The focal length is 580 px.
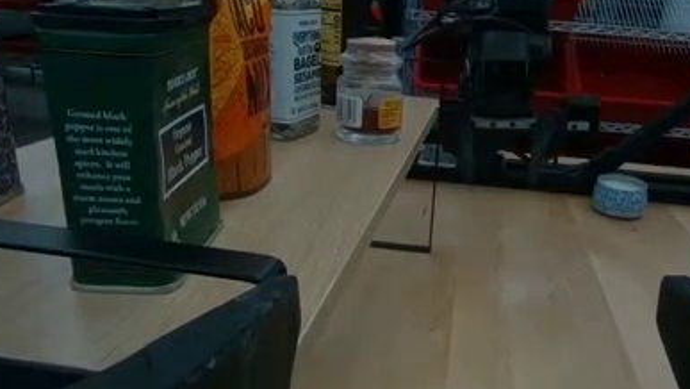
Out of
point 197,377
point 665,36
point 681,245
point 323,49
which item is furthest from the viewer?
point 665,36

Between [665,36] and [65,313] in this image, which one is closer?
[65,313]

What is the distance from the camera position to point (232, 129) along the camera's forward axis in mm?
247

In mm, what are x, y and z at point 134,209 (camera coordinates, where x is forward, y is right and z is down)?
(177, -59, 4)

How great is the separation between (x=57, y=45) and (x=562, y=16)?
2.191 metres

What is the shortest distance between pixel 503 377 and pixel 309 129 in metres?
0.207

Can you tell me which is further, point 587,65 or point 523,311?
point 587,65

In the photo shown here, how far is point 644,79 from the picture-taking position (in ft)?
6.993

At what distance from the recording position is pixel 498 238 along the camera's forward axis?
588mm

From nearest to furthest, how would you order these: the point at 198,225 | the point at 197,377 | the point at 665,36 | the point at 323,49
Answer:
the point at 197,377 < the point at 198,225 < the point at 323,49 < the point at 665,36

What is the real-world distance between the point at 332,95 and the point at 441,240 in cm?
20.7

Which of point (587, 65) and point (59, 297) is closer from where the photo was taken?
point (59, 297)

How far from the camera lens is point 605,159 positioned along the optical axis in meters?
0.709

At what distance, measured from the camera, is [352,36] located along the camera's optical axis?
0.437 m

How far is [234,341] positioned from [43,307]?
0.122 m

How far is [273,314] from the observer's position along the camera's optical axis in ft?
0.301

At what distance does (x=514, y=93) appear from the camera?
22.08 inches

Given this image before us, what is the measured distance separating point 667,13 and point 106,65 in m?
2.697

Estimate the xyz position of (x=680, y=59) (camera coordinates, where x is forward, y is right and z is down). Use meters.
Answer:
(2.087, 1.306, -0.530)

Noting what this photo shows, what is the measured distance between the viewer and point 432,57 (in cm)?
198.2

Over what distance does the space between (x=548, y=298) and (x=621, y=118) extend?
1.869 meters

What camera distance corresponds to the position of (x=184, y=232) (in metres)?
0.199

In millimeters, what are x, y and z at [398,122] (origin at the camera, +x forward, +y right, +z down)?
(365, 35, -46)
